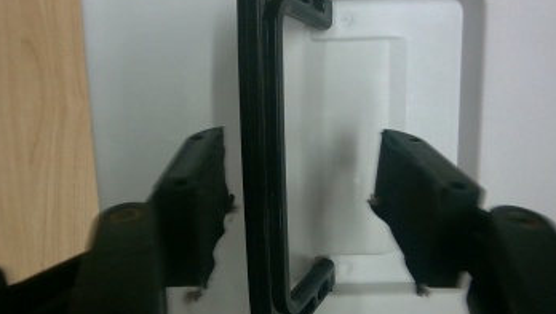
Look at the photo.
deeper object, the spot at pixel (213, 120) vs the spot at pixel (83, 244): spot at pixel (83, 244)
the spot at pixel (235, 104) distance from viewpoint (m): 0.144
measured distance the spot at pixel (179, 121) to the spot at pixel (312, 128) (m): 0.057
the spot at pixel (83, 244) distance from the spot at pixel (213, 120) (m): 0.223
range to the spot at pixel (494, 104) (m): 0.147
depth to the spot at pixel (320, 40) (m): 0.144
depth to the spot at pixel (312, 128) (m): 0.149
distance camera to the spot at pixel (179, 121) (m): 0.149
